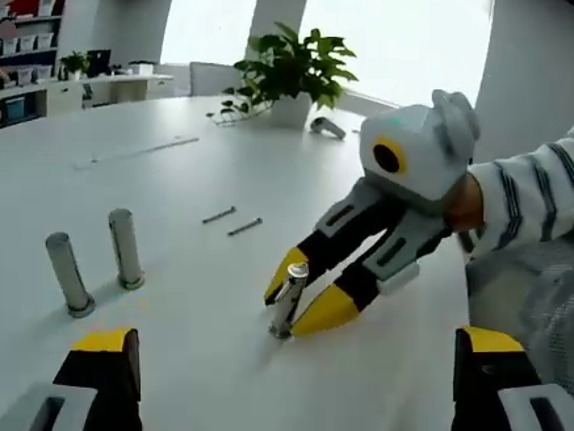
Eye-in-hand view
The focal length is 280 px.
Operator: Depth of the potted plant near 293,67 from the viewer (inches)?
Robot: It's roughly 32.8 in from the lens.
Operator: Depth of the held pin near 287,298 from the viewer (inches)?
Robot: It's roughly 7.0 in from the lens.
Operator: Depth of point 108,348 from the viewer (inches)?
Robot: It's roughly 2.9 in from the lens.
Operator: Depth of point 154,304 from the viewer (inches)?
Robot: It's roughly 7.7 in from the lens.
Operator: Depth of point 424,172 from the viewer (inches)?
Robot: It's roughly 6.3 in from the lens.
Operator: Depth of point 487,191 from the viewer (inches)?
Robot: It's roughly 7.7 in from the lens.
